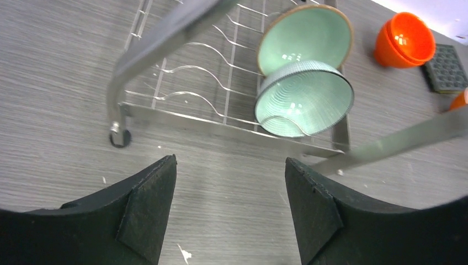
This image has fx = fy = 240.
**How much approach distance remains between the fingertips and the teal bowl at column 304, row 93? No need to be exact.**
13 cm

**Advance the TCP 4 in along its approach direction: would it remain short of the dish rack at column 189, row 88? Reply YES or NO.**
YES

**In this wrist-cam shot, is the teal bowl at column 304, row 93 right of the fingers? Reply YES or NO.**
YES

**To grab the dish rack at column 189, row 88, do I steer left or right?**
left

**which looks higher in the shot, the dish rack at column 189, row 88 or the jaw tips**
the dish rack at column 189, row 88

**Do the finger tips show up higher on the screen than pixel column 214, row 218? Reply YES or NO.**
YES

